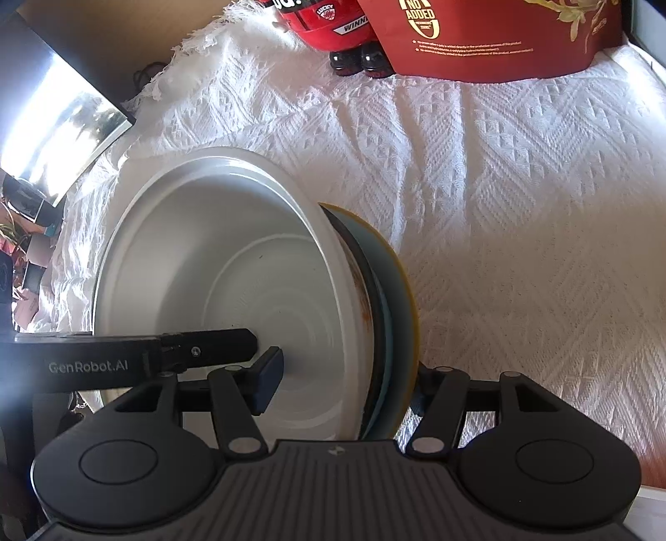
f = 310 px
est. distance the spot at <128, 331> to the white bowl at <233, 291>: 60 mm
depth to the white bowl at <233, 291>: 152 mm
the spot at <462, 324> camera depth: 168 mm
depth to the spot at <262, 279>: 147 mm
